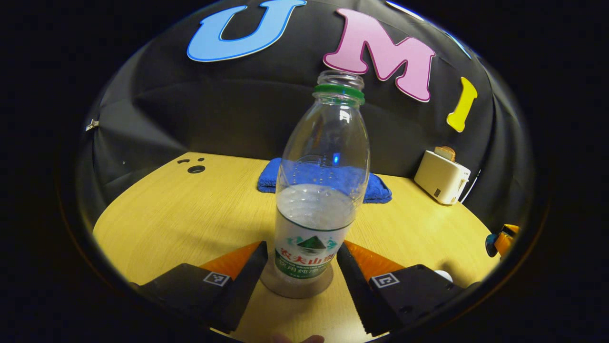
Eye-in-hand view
Compared with the surface at (400, 221), is the counter at pixel (180, 214) closer to the camera? Reply YES or NO.

YES

Under 0.4 meters from the camera, the surface at (209, 230)? Reply YES or NO.

YES

i need the depth for the round coaster at pixel (297, 286)
Measure in metres.

0.137 meters

What distance is the surface at (217, 142) from the camera at? Measure in metres.

0.420 meters

how far between the counter at pixel (180, 214) and the round coaster at pixel (297, 286)
Measure in metres.

0.242 meters

